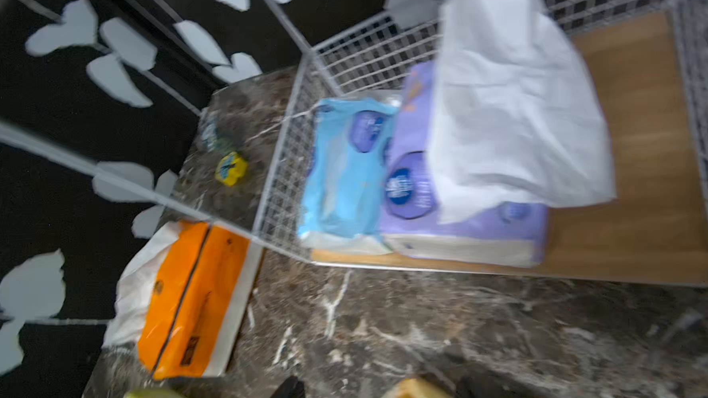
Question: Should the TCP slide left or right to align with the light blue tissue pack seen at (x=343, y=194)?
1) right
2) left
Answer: 2)

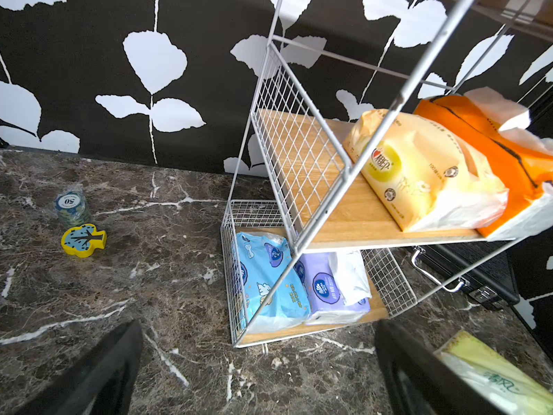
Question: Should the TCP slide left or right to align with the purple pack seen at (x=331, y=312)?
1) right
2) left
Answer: 1)

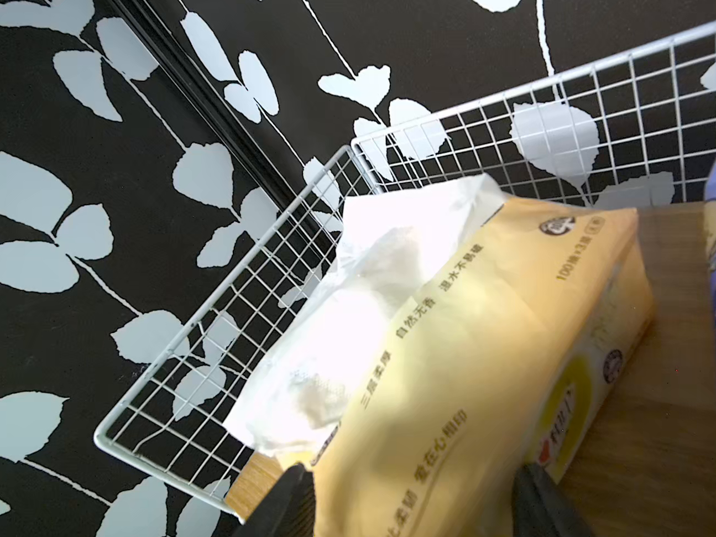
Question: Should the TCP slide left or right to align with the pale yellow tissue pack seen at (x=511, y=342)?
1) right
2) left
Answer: 1)

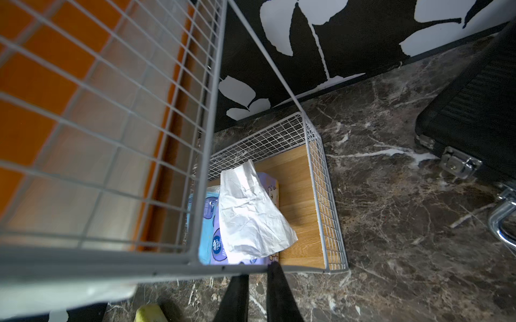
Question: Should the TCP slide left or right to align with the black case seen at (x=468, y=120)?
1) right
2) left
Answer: 1)

